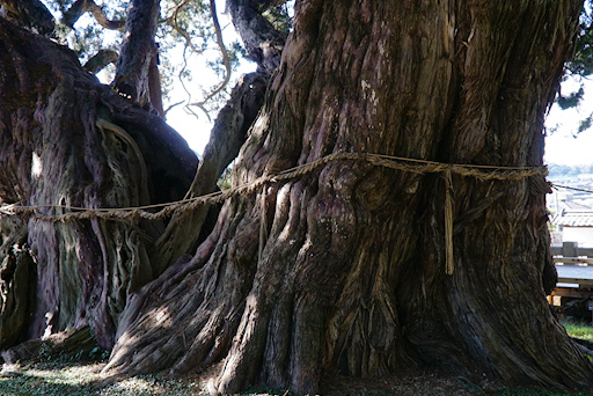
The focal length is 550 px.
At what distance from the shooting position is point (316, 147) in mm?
3551

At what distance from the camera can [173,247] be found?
4616mm

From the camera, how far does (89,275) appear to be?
4.54 meters

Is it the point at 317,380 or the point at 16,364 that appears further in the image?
the point at 16,364

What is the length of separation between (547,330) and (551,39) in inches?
72.4

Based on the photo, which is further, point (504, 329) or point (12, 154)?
point (12, 154)

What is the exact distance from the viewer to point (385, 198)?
3.46 meters

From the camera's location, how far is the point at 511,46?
3527 millimetres

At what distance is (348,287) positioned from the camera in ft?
11.3

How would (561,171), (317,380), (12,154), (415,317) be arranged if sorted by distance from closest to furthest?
(317,380), (415,317), (12,154), (561,171)

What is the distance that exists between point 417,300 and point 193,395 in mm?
1614

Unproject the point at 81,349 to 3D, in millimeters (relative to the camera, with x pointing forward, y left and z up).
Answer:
(4100, 1635, -1150)

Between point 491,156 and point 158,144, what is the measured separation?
3345 millimetres

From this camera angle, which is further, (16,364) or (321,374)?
(16,364)

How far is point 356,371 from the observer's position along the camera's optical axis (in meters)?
3.42

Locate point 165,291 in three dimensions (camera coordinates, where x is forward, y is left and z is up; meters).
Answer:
(4.03, 0.98, -0.69)

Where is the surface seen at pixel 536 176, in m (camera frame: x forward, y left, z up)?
(3.73, -1.60, 0.14)

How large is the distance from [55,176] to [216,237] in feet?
6.28

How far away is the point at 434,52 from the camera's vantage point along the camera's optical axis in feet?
11.0

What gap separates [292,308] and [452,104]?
1633 mm

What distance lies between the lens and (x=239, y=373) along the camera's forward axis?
3.15 m

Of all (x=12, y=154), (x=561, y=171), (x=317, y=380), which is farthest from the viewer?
(x=561, y=171)

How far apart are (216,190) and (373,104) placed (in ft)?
7.05
